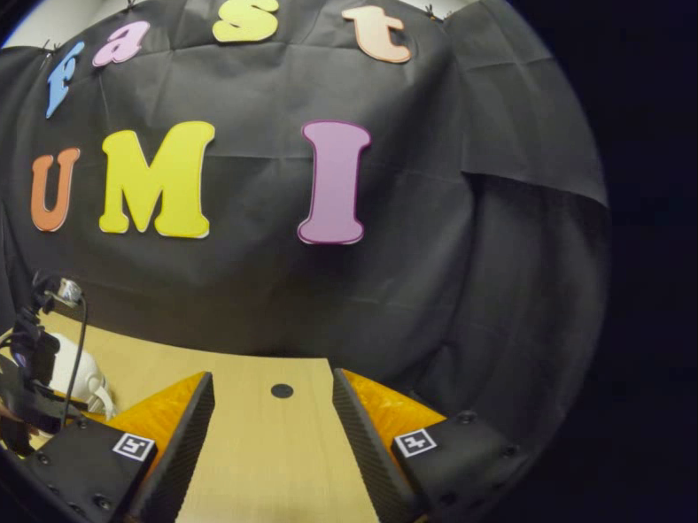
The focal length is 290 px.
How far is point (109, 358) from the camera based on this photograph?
54.5cm

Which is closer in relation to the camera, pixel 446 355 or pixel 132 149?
pixel 132 149

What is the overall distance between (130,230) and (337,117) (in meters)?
0.621

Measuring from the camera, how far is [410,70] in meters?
0.668

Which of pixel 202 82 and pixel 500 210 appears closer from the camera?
pixel 202 82

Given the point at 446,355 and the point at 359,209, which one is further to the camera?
the point at 446,355

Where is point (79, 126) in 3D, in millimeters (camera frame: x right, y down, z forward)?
(-723, -480, 472)

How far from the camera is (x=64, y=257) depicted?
1.806ft

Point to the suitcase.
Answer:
[78,376]

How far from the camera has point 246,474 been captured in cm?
35.9

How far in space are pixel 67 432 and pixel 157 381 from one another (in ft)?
2.201

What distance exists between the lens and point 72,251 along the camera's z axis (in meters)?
0.554

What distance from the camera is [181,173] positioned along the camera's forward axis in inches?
22.91

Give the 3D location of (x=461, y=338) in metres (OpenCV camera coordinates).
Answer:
(0.394, 0.278, 0.903)

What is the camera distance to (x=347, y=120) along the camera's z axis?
65.4 cm

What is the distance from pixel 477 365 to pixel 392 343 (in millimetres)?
318

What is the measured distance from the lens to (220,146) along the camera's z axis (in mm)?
591

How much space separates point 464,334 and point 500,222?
0.409 meters
